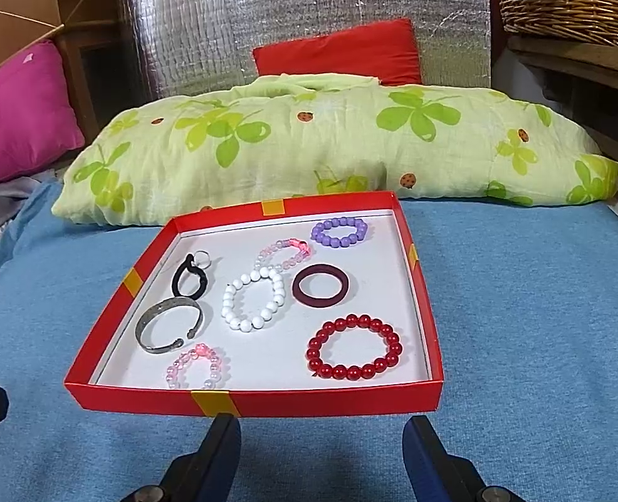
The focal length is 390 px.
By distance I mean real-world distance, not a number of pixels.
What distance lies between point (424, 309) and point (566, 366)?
118 mm

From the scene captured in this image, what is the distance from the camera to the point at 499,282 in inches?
12.53

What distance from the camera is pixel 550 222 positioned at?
1.330ft

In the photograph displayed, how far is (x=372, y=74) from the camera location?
2.846 feet

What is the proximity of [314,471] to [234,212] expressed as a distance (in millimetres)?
323

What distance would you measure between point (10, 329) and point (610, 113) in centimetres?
131.4

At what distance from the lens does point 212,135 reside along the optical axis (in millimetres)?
475

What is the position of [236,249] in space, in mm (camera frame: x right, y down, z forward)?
(-77, -3, 408)

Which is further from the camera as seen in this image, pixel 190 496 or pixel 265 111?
pixel 265 111

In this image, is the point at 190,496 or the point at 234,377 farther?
the point at 234,377

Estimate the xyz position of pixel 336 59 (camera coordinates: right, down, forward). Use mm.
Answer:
(64, -488, 886)

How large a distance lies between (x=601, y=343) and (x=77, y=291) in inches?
21.34

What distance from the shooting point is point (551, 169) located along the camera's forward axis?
423mm

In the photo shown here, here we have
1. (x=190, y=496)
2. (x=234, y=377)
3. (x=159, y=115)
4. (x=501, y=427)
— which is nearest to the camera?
(x=190, y=496)

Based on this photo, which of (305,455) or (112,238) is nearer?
(305,455)

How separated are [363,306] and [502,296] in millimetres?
124

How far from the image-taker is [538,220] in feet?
1.345

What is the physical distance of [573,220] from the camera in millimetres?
409

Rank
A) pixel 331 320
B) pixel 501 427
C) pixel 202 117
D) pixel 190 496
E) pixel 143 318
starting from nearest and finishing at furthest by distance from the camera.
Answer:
pixel 190 496 → pixel 501 427 → pixel 331 320 → pixel 143 318 → pixel 202 117

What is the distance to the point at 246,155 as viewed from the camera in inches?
18.42

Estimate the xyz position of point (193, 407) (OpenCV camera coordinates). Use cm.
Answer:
(-7.6, 9.9, 22.7)

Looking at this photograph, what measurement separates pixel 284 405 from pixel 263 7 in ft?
3.383

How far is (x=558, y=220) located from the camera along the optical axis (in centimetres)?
40.8
